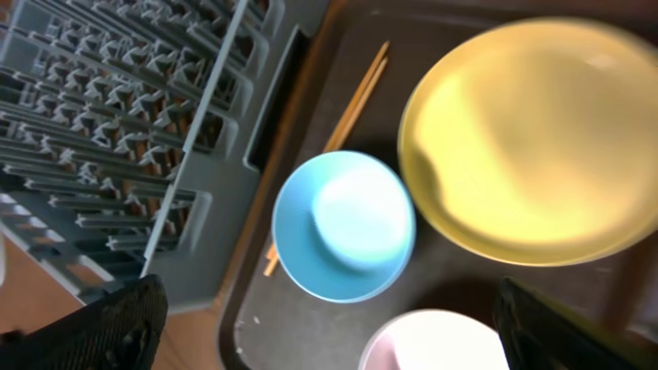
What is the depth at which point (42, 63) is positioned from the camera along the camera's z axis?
0.530 meters

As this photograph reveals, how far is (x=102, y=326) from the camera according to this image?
0.070 meters

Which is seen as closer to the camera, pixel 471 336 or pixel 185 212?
pixel 471 336

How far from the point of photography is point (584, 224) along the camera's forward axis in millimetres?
236

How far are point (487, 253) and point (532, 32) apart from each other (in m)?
0.173

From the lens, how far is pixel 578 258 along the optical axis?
0.222 metres

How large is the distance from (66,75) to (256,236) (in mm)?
432

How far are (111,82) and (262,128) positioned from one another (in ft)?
0.902

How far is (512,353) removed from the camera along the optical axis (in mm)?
87

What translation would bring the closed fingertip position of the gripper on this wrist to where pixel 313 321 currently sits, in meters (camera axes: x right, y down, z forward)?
(-0.012, 0.094, 0.217)

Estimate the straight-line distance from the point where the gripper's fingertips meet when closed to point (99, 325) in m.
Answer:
0.054

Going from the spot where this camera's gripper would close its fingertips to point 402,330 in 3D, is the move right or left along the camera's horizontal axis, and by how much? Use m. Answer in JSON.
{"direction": "right", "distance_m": 0.058}

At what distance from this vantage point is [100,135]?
444 mm

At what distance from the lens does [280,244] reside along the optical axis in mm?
286

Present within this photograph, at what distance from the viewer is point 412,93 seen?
30.2cm

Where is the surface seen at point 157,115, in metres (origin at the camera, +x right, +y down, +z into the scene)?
(-0.213, -0.086, 0.420)

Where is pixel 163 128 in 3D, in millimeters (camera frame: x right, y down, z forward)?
(-197, -66, 404)

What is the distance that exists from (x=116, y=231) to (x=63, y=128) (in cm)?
20.8

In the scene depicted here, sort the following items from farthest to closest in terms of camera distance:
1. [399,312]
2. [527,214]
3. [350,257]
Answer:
[350,257], [399,312], [527,214]

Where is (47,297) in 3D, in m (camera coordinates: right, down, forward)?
(-0.401, 0.165, 0.476)

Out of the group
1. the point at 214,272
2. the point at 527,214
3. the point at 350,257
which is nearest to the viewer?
the point at 527,214

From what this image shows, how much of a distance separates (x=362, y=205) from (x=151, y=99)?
0.994ft

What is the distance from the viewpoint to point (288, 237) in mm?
295

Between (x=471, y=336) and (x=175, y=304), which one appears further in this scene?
(x=175, y=304)

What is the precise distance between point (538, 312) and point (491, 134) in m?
0.224

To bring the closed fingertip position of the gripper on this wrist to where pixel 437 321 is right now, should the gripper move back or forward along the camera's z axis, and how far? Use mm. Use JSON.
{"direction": "forward", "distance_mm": 148}

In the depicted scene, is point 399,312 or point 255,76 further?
point 255,76
